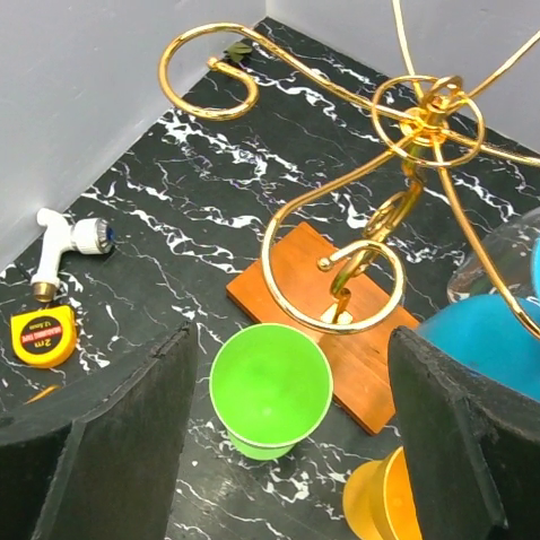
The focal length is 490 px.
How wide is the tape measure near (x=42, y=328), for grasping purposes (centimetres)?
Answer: 5.9
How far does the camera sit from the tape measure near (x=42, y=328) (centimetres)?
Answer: 47.8
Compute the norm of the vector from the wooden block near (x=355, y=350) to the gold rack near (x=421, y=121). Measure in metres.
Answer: 0.302
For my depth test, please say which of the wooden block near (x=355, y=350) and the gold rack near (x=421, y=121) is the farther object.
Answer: wooden block
